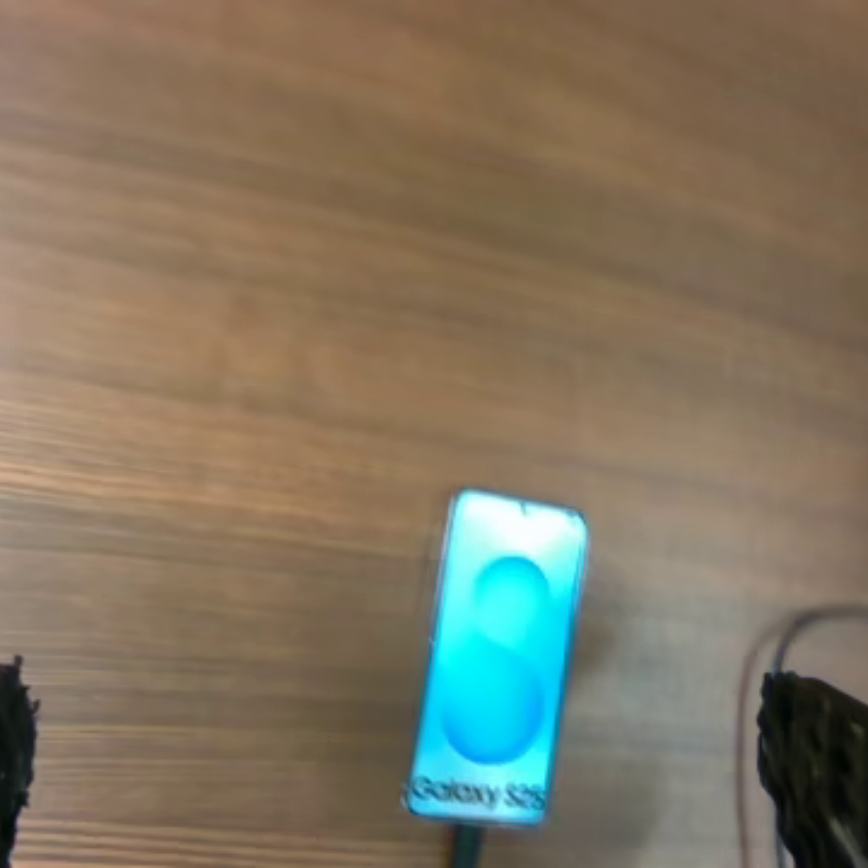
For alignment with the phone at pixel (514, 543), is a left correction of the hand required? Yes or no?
No
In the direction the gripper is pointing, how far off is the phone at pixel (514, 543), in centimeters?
23.5
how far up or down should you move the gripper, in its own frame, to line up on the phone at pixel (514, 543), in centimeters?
down 13.3
